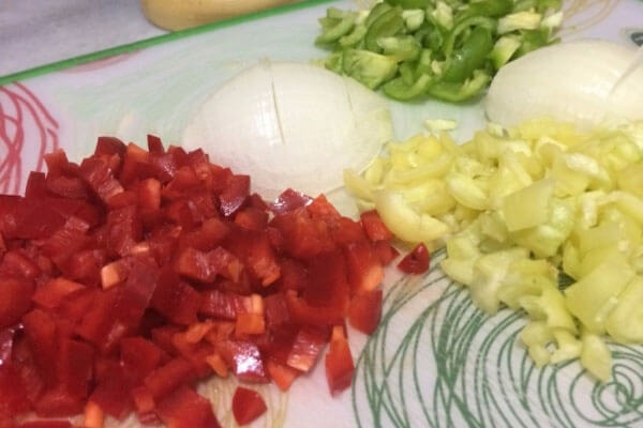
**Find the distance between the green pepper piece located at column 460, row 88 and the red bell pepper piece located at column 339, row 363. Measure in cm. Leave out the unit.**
14.8

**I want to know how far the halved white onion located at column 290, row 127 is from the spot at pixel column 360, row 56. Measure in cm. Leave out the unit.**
6.3

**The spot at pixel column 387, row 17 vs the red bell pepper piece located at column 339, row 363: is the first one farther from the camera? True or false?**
true

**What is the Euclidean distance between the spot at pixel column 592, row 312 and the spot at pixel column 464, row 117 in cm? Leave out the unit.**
12.2

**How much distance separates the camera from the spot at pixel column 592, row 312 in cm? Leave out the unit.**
39.0

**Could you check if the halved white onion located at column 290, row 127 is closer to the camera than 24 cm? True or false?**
false

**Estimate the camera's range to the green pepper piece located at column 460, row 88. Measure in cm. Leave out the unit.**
48.7

